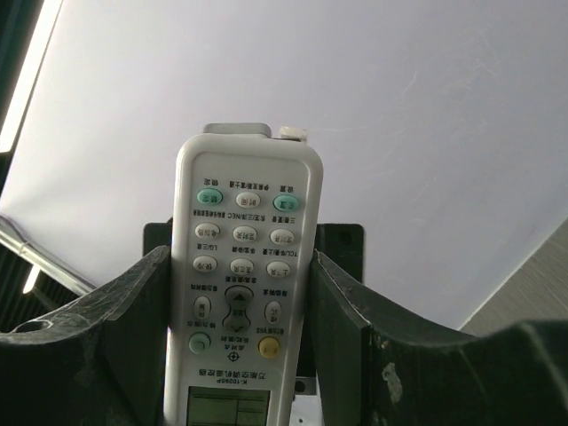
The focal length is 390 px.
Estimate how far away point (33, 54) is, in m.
2.104
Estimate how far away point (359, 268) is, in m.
0.204
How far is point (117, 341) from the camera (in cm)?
8.2
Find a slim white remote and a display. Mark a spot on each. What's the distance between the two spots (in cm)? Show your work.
Slim white remote: pixel (247, 175), depth: about 12.3 cm
Display: pixel (223, 407), depth: about 13.8 cm
Offset across the image: about 8.3 cm
Depth offset = 13.8 - 12.3 = 1.5 cm
Straight-line distance = sqrt(offset across the image^2 + depth offset^2) = sqrt(8.3^2 + 1.5^2) = 8.4 cm
